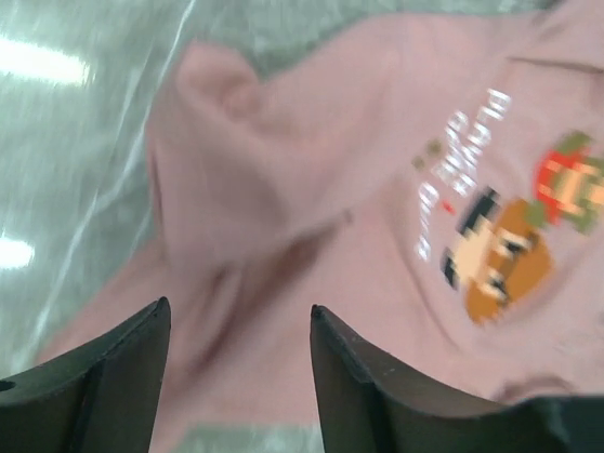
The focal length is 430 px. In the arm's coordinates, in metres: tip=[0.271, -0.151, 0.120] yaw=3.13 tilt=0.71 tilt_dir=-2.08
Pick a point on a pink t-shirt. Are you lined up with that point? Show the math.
Pink t-shirt: at (405, 183)
Where the gripper would land if it went straight down: (175, 243)
Error right in the image: about 0.164 m
Error up in the image: about 0.032 m
Image right, in the arm's axes = (cos(yaw), sin(yaw)) = (cos(3.13), sin(3.13)) = (-1.000, 0.012)
Image up, in the arm's axes = (-sin(yaw), cos(yaw)) = (-0.012, -1.000)
Move = error right * image right + error up * image up = 0.164 * (-1.000, 0.012) + 0.032 * (-0.012, -1.000) = (-0.164, -0.030) m
New position = tip + move = (0.271, -0.151) + (-0.164, -0.030) = (0.107, -0.181) m
Length of the move = sqrt((-0.164)^2 + (-0.030)^2) = 0.167 m
Lined up (within 0.02 m)? 0.167 >= 0.02, so no
